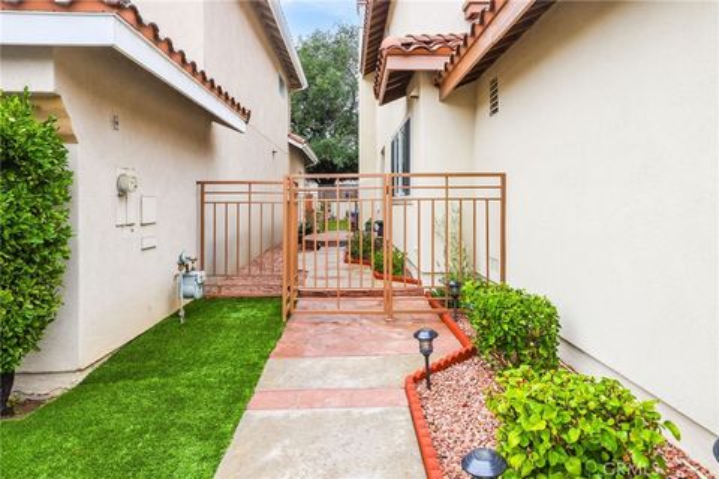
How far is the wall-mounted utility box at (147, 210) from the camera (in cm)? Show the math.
Edges: (148, 195), (148, 224)
Real span ≈ 38.7 cm
Span in the image = 224 - 195 = 29 px
Focal length ≈ 480 px
Distance from the camera = focal length × real span / span in the image = 480 × 38.7 / 29 = 640.6 cm
